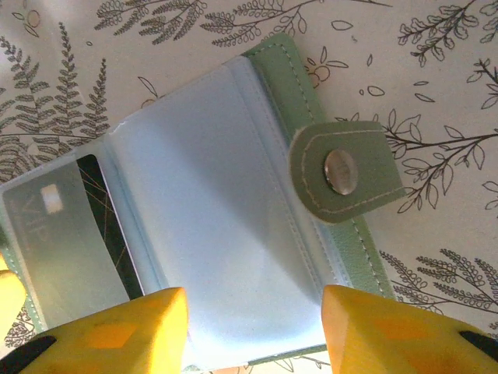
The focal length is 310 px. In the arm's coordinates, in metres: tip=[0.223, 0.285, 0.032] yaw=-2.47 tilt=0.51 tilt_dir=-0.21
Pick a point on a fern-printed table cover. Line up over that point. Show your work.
Fern-printed table cover: pixel (410, 65)
Spot straight below the gripper: (266, 287)
Error right in the picture ~ 0.045 m
Error up in the picture ~ 0.071 m
Picture right, in the arm's axes = (cos(yaw), sin(yaw)) = (cos(-2.47), sin(-2.47)) = (-0.783, -0.622)
Picture up, in the arm's axes = (-sin(yaw), cos(yaw)) = (0.622, -0.783)
Move = error right * picture right + error up * picture up = 0.045 * (-0.783, -0.622) + 0.071 * (0.622, -0.783) = (0.009, -0.084) m
New position = tip + move = (0.223, 0.285) + (0.009, -0.084) = (0.232, 0.201) m
Length of the move = sqrt(0.009**2 + (-0.084)**2) = 0.084 m
Lined up before the move (within 0.02 m)? 0.084 >= 0.02, so no
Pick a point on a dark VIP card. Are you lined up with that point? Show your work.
Dark VIP card: pixel (97, 192)
Spot straight below the gripper: (266, 287)
Error right in the picture ~ -0.068 m
Error up in the picture ~ 0.034 m
Picture right, in the arm's axes = (cos(yaw), sin(yaw)) = (cos(-2.47), sin(-2.47)) = (-0.783, -0.622)
Picture up, in the arm's axes = (-sin(yaw), cos(yaw)) = (0.622, -0.783)
Move = error right * picture right + error up * picture up = -0.068 * (-0.783, -0.622) + 0.034 * (0.622, -0.783) = (0.074, 0.016) m
New position = tip + move = (0.223, 0.285) + (0.074, 0.016) = (0.297, 0.301) m
Length of the move = sqrt(0.074**2 + 0.016**2) = 0.076 m
Lined up (within 0.02 m)? 0.076 >= 0.02, so no
